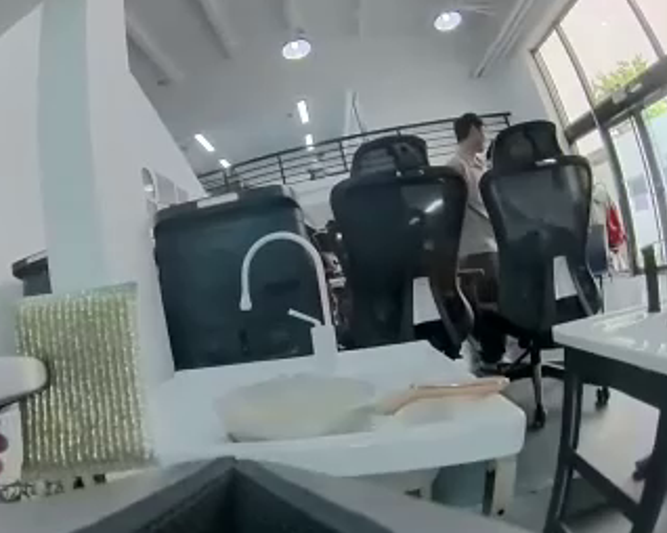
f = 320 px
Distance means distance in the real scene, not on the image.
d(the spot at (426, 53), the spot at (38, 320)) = 708.9 cm
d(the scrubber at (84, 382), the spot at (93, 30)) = 110.1 cm
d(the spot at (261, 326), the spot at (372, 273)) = 44.4 cm
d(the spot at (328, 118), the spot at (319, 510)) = 667.3 cm
